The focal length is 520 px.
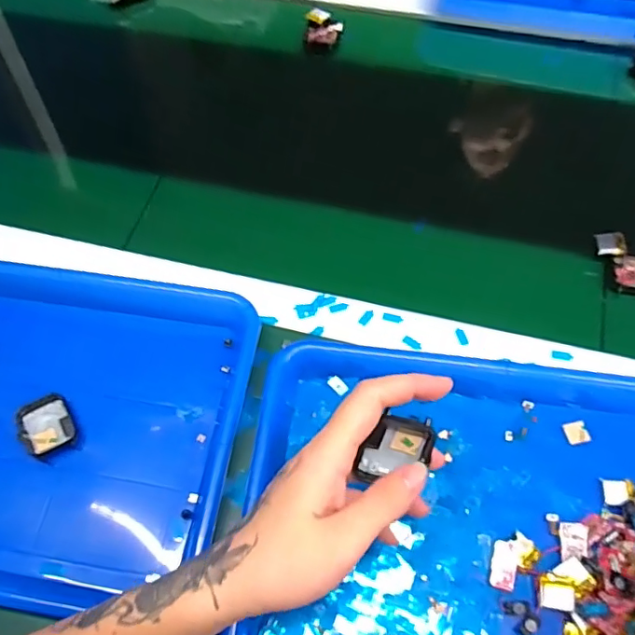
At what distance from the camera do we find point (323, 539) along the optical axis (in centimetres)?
22.6

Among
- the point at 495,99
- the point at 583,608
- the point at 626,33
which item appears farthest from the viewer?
the point at 495,99

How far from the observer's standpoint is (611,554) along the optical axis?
317mm

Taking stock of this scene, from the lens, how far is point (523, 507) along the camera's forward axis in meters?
0.346

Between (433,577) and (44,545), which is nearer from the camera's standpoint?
(433,577)

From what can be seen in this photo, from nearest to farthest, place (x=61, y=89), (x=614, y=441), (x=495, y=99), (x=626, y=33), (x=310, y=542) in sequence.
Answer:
(x=310, y=542), (x=614, y=441), (x=626, y=33), (x=61, y=89), (x=495, y=99)

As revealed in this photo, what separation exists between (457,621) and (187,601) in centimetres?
18.2

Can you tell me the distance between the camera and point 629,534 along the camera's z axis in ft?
1.074

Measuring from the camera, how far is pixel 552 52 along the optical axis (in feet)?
2.132

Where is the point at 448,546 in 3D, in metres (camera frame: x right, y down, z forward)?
(0.087, 0.156, 0.329)

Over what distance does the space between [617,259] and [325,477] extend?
1.164 ft

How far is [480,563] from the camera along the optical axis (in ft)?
1.063

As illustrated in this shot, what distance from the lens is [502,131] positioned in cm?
113.0

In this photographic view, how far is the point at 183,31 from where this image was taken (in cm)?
72.5

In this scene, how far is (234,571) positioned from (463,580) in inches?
6.84

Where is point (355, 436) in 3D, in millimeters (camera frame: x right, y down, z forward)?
(18, 61, 249)

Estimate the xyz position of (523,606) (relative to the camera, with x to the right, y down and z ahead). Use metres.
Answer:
(0.130, 0.185, 0.308)

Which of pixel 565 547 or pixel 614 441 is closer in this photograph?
pixel 565 547

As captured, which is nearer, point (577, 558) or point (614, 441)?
point (577, 558)

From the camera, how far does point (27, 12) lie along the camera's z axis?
33.55 inches

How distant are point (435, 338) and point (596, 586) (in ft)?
0.672

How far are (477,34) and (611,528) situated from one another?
1.905ft

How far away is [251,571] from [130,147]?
1043mm
